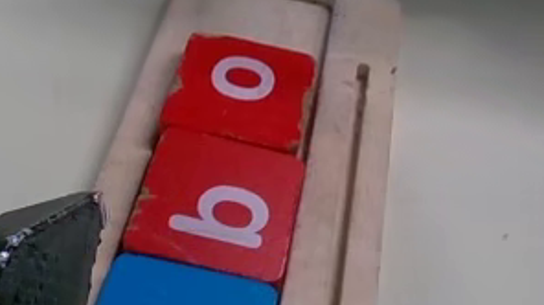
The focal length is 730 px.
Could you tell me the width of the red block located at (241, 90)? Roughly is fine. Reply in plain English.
Just about 3 centimeters.
